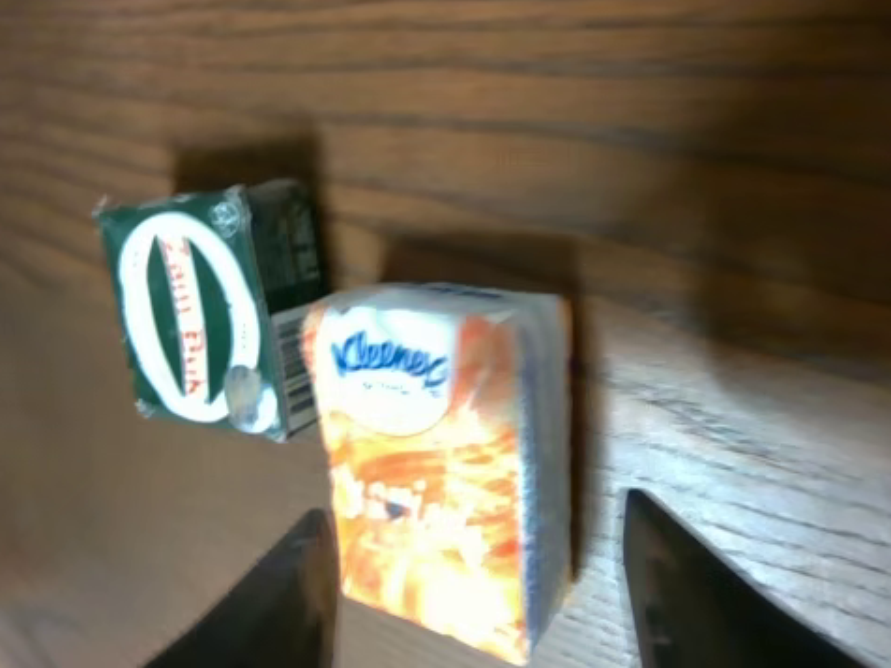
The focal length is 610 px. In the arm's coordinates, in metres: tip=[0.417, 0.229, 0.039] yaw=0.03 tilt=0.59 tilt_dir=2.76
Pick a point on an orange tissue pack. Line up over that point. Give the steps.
Orange tissue pack: pixel (435, 358)
Spot straight below the gripper: (526, 491)
Gap right in the picture: about -0.016 m
Gap up in the picture: about 0.024 m
Picture right, in the arm's axes = (cos(yaw), sin(yaw)) = (cos(0.03), sin(0.03)) = (1.000, 0.030)
Picture up, in the arm's axes = (-sin(yaw), cos(yaw)) = (-0.030, 1.000)
Move = gap right * picture right + gap up * picture up = -0.016 * (1.000, 0.030) + 0.024 * (-0.030, 1.000) = (-0.017, 0.024) m
Target = tip + move = (0.417, 0.229) + (-0.017, 0.024) = (0.400, 0.253) m
Length of the move = sqrt((-0.017)^2 + 0.024^2) = 0.029 m
Already lined up (within 0.02 m)? 0.029 >= 0.02, so no
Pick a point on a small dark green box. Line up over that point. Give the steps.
Small dark green box: pixel (214, 255)
Spot straight below the gripper: (526, 491)
Gap right in the picture: about -0.086 m
Gap up in the picture: about 0.041 m
Picture right, in the arm's axes = (cos(yaw), sin(yaw)) = (cos(0.03), sin(0.03)) = (1.000, 0.030)
Picture up, in the arm's axes = (-sin(yaw), cos(yaw)) = (-0.030, 1.000)
Move = gap right * picture right + gap up * picture up = -0.086 * (1.000, 0.030) + 0.041 * (-0.030, 1.000) = (-0.087, 0.038) m
Target = tip + move = (0.417, 0.229) + (-0.087, 0.038) = (0.330, 0.267) m
Length of the move = sqrt((-0.087)^2 + 0.038^2) = 0.095 m
Already lined up (within 0.02 m)? 0.095 >= 0.02, so no
